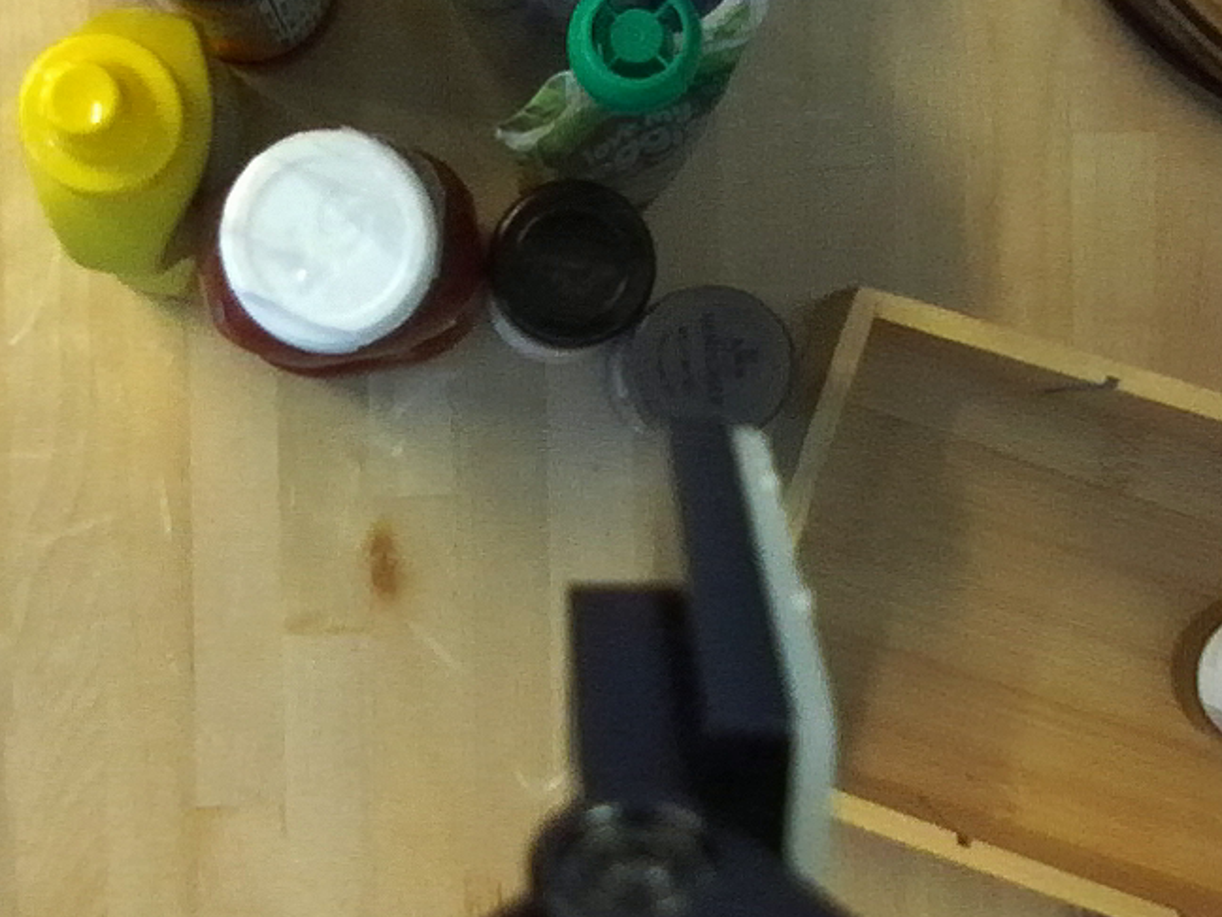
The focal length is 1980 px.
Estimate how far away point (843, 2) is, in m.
0.627
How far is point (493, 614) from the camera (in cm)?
62.7
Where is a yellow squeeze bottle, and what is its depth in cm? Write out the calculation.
Location: (121, 82)
Opposite edges: (22, 137), (204, 159)
Apparent size = √((204 − 22)² + (159 − 137)²) = 183 px
Physical size ≈ 4.4 cm
Depth = focal length × physical size ÷ apparent size = 1980 × 4.4 ÷ 183 = 47.6 cm
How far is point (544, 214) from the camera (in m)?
0.519
